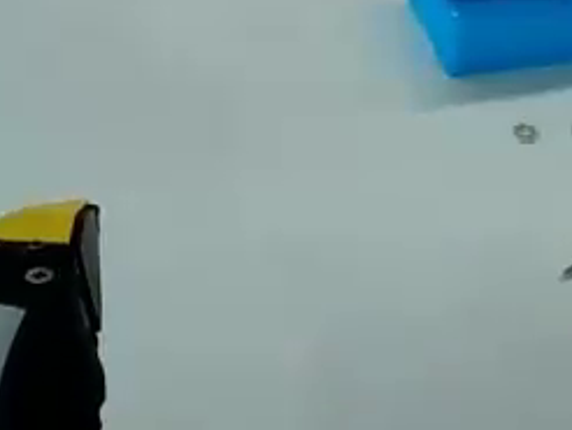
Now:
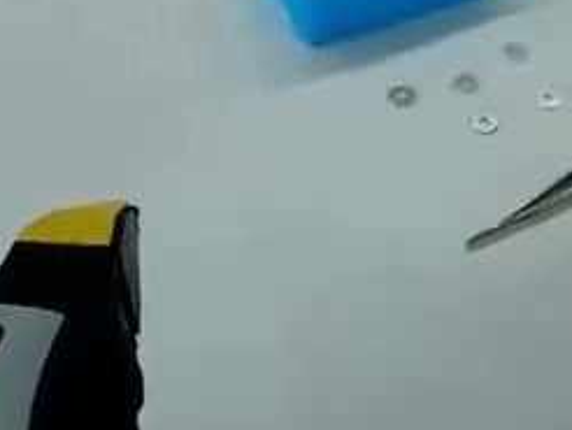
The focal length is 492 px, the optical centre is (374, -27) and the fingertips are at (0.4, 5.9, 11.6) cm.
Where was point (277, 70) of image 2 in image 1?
[411, 94]
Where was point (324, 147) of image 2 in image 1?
[448, 167]
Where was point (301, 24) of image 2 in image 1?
[443, 55]
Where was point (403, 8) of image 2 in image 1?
[535, 55]
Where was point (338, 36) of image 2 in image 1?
[474, 70]
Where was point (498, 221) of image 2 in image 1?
out of view
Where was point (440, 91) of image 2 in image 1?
[559, 135]
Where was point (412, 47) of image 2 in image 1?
[539, 91]
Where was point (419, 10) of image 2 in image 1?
[549, 60]
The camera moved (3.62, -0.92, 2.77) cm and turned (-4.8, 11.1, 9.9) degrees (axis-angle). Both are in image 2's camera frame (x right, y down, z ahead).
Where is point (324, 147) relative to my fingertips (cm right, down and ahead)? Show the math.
Match in image 1: (448, 167)
Lens distortion: too large to triangulate
Depth ≈ 26.4 cm
Right of the camera ≈ -2.8 cm
Down from the camera ≈ 9.8 cm
Offset = (right, down, depth) − fingertips = (-2.8, 9.8, 26.4) − (0.4, 5.9, 11.6) = (-3.2, 3.9, 14.8) cm
Between the fingers? no
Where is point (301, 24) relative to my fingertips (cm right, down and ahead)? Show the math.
Match in image 1: (443, 55)
Lens distortion: small
Without the rotation = (443, 55) rotated by (4.8, -11.1, -9.9) degrees = (357, 8)
Disparity in x = 357 − 301 = 56 px
Pixels from centre = 357 − 374 = -17 px
Depth = (focal length × move right − pixels from centre × move ahead) / disparity = (492 × 3.62 − (-17) × 2.77) / 56 = (1781.04 − (-47.09)) / 56 = 1828.13 / 56 = 32.6 cm
Right of the camera = (x − centre x) × depth / focal length = (301 − 374) × 32.6 / 492 = -4.8 cm
Down from the camera = (y − centre y) × depth / focal length = (24 − (-27)) × 32.6 / 492 = 3.4 cm
Offset = (right, down, depth) − fingertips = (-4.8, 3.4, 32.6) − (0.4, 5.9, 11.6) = (-5.2, -2.5, 21.0) cm
Between the fingers? no
